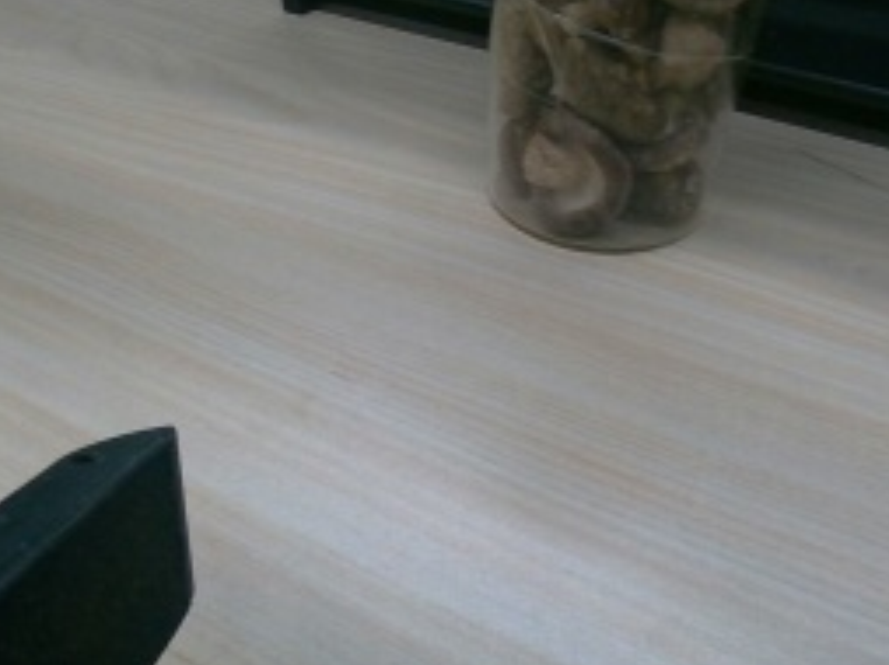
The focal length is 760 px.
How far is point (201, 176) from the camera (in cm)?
22.6
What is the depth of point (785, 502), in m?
0.148
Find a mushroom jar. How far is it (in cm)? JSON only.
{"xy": [621, 54], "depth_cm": 17.3}
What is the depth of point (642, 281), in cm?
19.6
